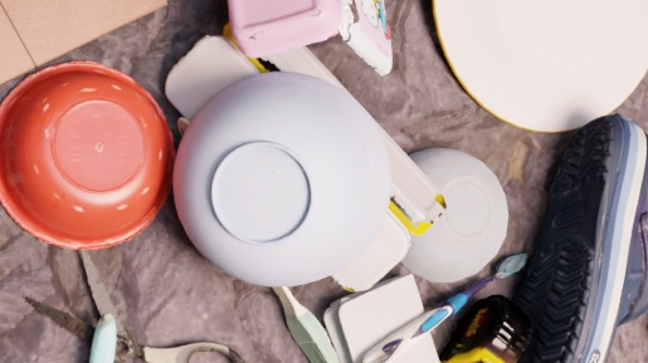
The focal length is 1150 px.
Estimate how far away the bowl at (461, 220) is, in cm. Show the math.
Opposite edges: (450, 148), (450, 284)
Actual size ≈ 10.5 cm
Size in pixels = 284 − 148 = 136 px
Distance = focal length × actual size / size in pixels = 1150 × 10.5 / 136 = 88.8 cm
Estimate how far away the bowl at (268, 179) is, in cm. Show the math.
Opposite edges: (172, 178), (392, 178)
Actual size ≈ 14.5 cm
Size in pixels = 392 − 172 = 220 px
Distance = focal length × actual size / size in pixels = 1150 × 14.5 / 220 = 75.8 cm
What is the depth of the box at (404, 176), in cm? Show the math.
Opposite edges: (200, 39), (405, 258)
Actual size ≈ 21.6 cm
Size in pixels = √((405 − 200)² + (258 − 39)²) = 300 px
Distance = focal length × actual size / size in pixels = 1150 × 21.6 / 300 = 82.8 cm
